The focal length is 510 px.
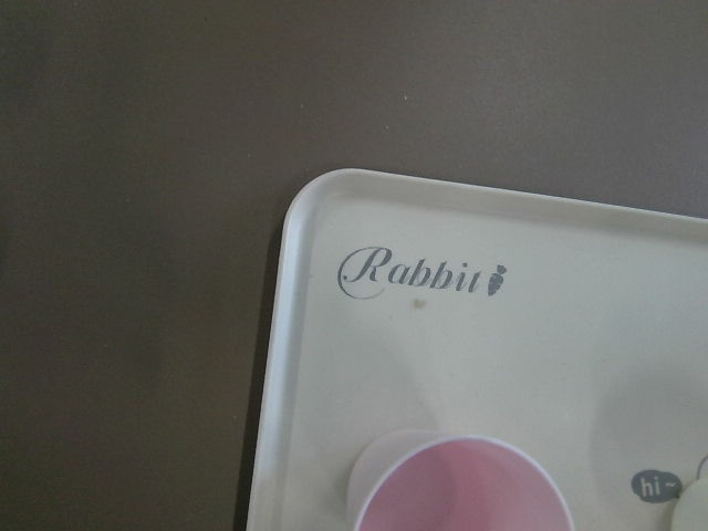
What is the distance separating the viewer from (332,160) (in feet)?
0.881

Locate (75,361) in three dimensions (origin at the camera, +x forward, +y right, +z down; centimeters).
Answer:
(23.7, -12.9, 4.3)

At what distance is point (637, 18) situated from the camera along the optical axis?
30.7cm

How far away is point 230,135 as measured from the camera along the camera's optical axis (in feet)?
0.864

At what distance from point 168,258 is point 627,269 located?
0.240 m

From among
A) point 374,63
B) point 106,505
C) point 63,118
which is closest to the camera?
point 106,505

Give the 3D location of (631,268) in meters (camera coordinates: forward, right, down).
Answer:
(0.279, 0.150, 0.000)

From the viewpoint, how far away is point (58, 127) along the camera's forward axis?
0.253 m

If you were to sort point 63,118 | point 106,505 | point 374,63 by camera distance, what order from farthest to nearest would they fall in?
1. point 374,63
2. point 63,118
3. point 106,505

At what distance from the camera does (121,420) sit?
0.773ft

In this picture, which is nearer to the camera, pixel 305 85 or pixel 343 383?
pixel 343 383

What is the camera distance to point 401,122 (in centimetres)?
27.7

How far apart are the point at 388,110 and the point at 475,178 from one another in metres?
0.059

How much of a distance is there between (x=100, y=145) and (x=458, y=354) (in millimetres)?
206

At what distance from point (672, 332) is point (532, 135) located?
0.428ft

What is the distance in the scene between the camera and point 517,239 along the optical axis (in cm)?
27.3

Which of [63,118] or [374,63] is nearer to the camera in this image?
[63,118]

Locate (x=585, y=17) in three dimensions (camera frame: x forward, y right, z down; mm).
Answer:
(302, 136, -148)

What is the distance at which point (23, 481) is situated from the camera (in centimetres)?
22.6

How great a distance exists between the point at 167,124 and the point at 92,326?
10.6 cm

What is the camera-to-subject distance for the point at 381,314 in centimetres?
25.7

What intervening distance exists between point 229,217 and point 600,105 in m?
0.217

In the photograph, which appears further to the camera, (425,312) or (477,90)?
(477,90)
